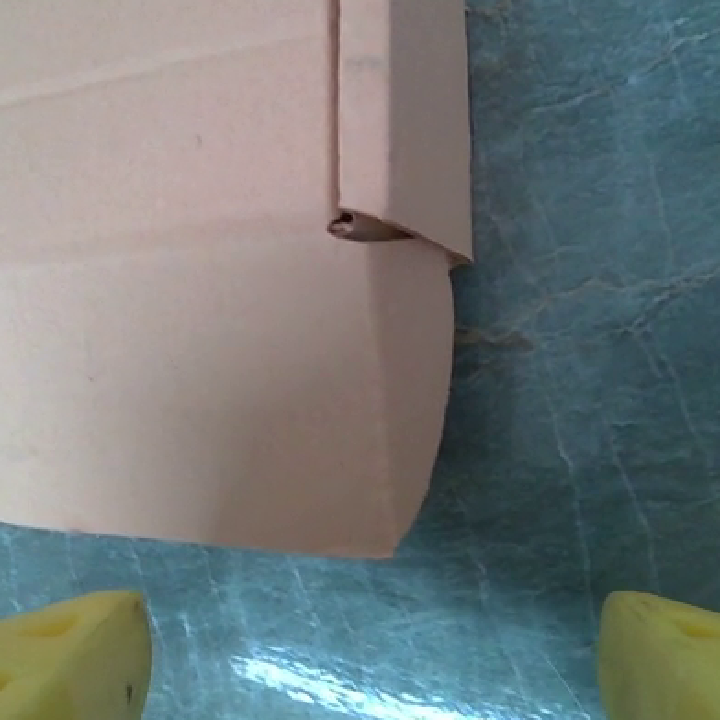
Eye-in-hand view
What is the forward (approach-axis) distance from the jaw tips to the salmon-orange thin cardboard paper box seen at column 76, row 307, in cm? 2.6 cm
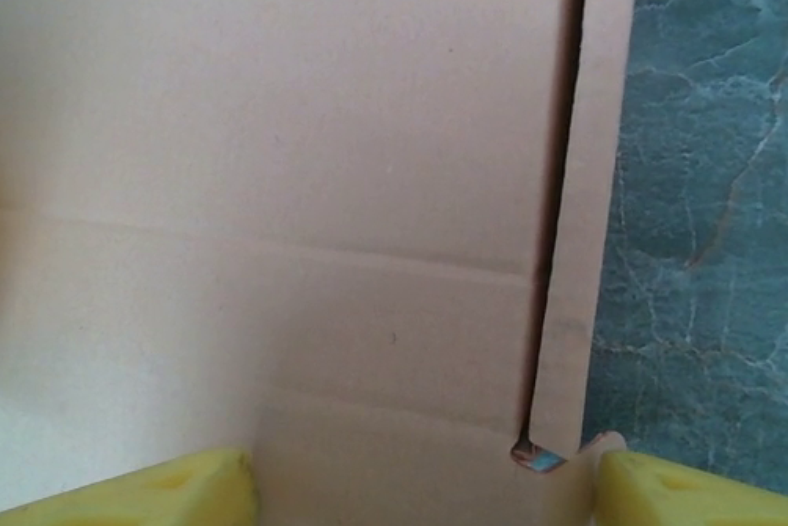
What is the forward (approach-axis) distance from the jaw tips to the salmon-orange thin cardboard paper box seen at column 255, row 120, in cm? 1.9 cm
